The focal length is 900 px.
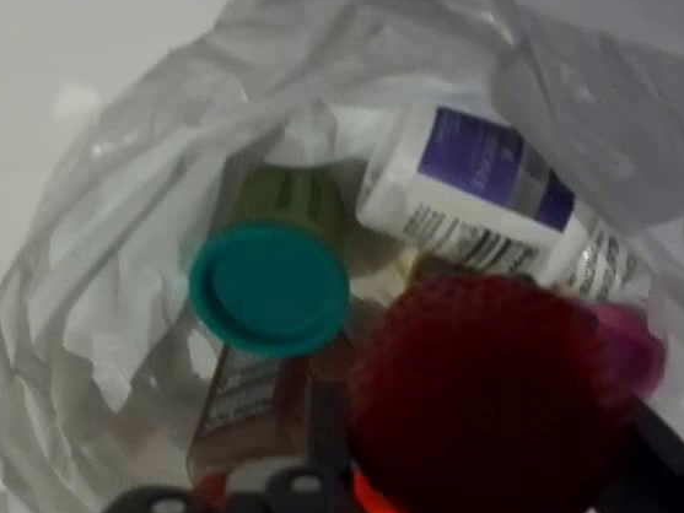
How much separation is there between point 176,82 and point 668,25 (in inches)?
6.02

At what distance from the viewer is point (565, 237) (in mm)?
271

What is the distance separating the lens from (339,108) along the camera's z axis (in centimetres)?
28.1

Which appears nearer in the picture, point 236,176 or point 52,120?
point 236,176

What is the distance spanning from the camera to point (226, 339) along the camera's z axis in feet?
0.94

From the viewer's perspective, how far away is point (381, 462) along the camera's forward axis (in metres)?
0.15

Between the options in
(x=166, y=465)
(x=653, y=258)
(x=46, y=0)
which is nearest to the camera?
(x=653, y=258)

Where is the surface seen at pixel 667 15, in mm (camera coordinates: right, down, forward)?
(97, -71, 278)

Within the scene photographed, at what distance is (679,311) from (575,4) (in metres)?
0.10

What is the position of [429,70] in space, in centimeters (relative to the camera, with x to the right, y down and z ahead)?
(2.2, -4.7, 23.5)

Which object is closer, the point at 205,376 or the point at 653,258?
the point at 653,258

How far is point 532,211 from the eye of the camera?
267mm

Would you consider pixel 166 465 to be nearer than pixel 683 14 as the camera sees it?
No

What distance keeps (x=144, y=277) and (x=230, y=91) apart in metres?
0.08

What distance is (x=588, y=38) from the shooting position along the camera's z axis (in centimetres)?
22.2

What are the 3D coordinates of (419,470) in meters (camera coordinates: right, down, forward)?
(0.013, 0.035, 0.146)

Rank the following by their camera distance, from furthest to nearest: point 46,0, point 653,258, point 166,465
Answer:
point 166,465
point 46,0
point 653,258

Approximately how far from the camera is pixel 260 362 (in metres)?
0.31

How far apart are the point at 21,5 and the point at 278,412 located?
0.517 feet

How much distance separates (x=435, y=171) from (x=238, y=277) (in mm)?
69

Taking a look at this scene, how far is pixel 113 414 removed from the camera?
1.057 ft

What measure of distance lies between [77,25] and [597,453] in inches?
8.97

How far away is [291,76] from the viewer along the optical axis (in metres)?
0.23
